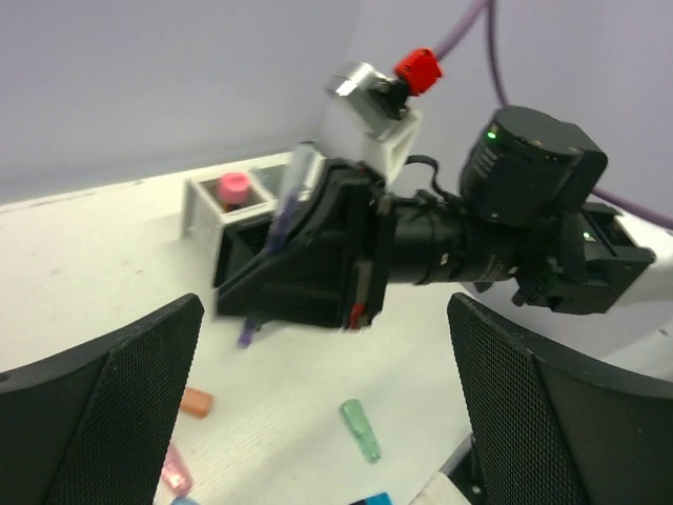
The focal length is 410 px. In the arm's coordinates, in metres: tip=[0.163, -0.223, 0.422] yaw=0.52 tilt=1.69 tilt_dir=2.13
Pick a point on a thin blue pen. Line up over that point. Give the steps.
Thin blue pen: at (305, 153)
Where the gripper would land: below the image
Gap right in the image ≈ -0.013 m
Gap up in the image ≈ 0.139 m
Image right, in the arm's axes = (cos(yaw), sin(yaw)) = (cos(0.52), sin(0.52)) = (0.868, 0.497)
Image up, in the arm's axes = (-sin(yaw), cos(yaw)) = (-0.497, 0.868)
Move = gap right · image right + gap up · image up = -0.013 · (0.868, 0.497) + 0.139 · (-0.497, 0.868) = (-0.080, 0.114) m
Target = tip + move = (0.163, -0.223) + (-0.080, 0.114) = (0.083, -0.109) m
Distance to move = √((-0.080)² + 0.114²) = 0.139 m
Lined up already (within 0.02 m)? 0.139 ≥ 0.02, so no
